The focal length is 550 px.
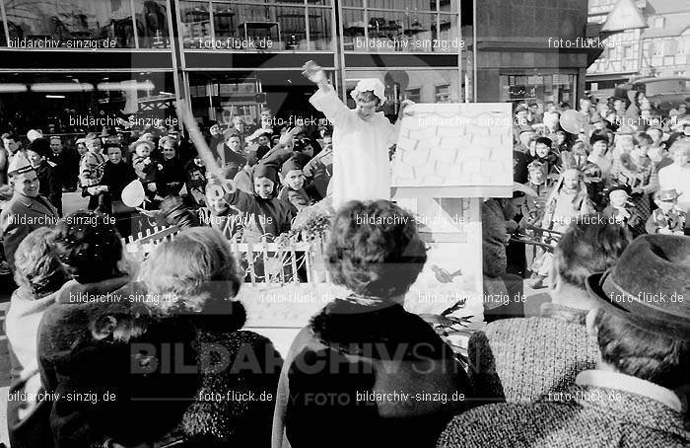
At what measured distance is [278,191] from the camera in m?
6.25

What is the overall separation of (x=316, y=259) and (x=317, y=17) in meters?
10.2

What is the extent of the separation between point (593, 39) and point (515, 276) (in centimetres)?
1540

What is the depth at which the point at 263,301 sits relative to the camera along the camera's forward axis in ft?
12.2

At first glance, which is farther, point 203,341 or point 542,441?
point 203,341

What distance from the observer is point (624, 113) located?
10188mm

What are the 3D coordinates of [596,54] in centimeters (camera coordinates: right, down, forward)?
(763, -512, 1661)

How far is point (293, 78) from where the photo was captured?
12.1 metres

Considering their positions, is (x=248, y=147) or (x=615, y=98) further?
(x=615, y=98)

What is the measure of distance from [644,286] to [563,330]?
53 cm

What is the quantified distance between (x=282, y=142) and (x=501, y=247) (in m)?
4.53

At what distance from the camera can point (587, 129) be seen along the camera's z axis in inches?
335

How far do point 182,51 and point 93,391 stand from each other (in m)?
10.2

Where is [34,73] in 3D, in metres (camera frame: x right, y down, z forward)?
(-5.51, -2.67, 9.73)

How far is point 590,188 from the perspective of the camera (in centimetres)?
498

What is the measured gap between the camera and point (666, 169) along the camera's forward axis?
5656 millimetres

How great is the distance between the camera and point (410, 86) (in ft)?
44.4

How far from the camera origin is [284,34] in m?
12.5

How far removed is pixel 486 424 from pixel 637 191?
16.3 feet

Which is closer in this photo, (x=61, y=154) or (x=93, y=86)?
(x=61, y=154)

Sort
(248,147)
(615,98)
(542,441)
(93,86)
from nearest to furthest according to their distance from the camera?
(542,441) → (248,147) → (93,86) → (615,98)

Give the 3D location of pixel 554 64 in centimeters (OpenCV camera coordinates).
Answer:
(597, -454, 1563)

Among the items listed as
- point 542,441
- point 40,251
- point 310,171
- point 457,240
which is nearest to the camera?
point 542,441
